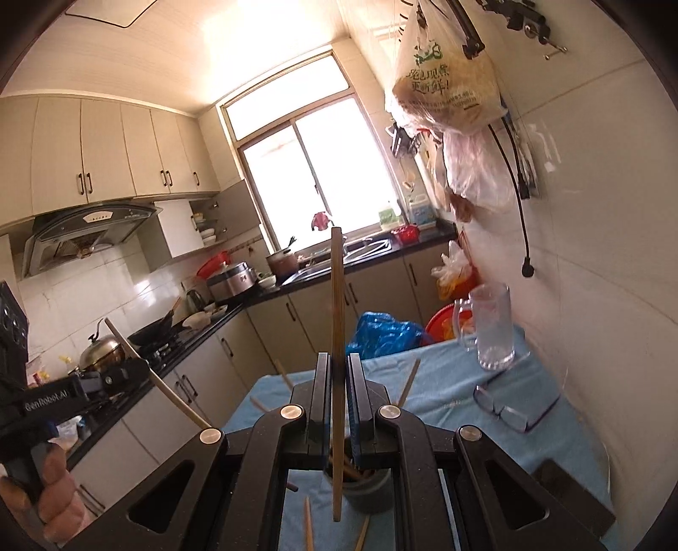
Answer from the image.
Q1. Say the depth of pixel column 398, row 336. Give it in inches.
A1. About 31.3 in from the camera.

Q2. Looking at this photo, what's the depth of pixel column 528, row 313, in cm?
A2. It's about 62.2 cm away.

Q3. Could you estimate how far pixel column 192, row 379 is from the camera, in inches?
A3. 43.7 in.

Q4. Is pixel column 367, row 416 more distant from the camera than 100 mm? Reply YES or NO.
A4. NO

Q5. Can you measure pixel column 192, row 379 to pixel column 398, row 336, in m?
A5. My estimate is 1.009 m.

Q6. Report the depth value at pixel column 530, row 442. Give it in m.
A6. Its depth is about 0.241 m.

